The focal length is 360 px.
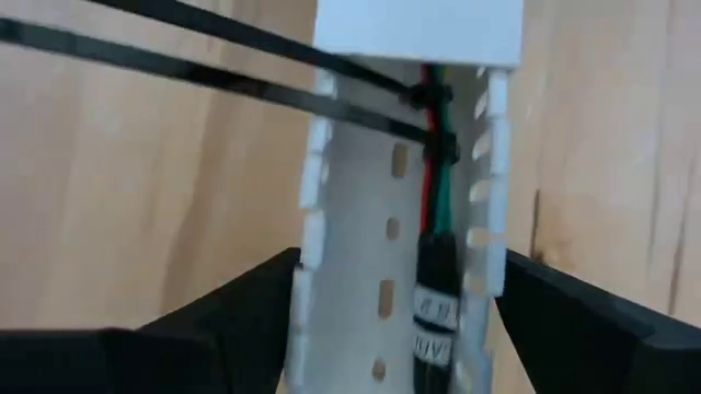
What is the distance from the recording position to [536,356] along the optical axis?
8.1 centimetres

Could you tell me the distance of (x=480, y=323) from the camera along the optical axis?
0.088 meters

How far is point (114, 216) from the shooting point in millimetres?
142

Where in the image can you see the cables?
(436, 164)

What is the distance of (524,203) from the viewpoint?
0.149 metres

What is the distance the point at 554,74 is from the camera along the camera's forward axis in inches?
6.07

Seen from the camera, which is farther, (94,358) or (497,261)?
(497,261)

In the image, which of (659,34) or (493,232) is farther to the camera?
(659,34)

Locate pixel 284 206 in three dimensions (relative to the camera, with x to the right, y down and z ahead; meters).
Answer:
(-0.028, 0.002, 0.144)

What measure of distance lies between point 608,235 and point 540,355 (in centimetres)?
9.8

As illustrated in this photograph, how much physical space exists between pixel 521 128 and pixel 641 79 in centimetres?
6.0

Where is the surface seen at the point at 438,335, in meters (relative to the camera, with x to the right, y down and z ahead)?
(0.024, 0.038, 0.101)

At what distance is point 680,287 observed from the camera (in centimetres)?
14.8

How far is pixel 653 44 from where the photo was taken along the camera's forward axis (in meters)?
0.157

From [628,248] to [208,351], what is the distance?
0.166 meters

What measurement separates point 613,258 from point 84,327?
0.216 m

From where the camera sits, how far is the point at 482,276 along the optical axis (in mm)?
87
